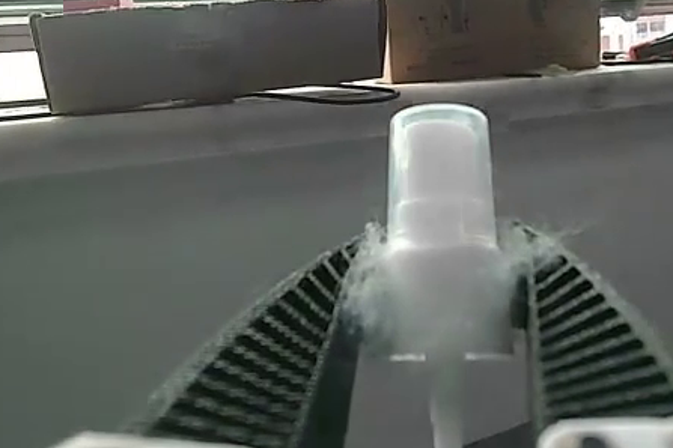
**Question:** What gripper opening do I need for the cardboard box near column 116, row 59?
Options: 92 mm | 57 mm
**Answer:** 57 mm

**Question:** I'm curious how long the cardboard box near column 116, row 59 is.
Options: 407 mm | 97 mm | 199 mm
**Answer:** 199 mm

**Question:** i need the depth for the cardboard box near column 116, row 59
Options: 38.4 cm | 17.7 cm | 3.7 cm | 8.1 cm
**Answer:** 38.4 cm

